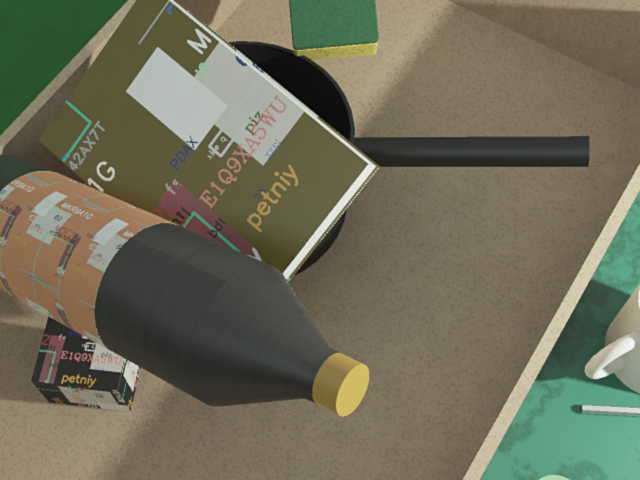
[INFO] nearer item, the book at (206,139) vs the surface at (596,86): The book at (206,139)
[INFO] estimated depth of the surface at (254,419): 690mm
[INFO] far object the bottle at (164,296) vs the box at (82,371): The box
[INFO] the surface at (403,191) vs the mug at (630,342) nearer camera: The mug at (630,342)
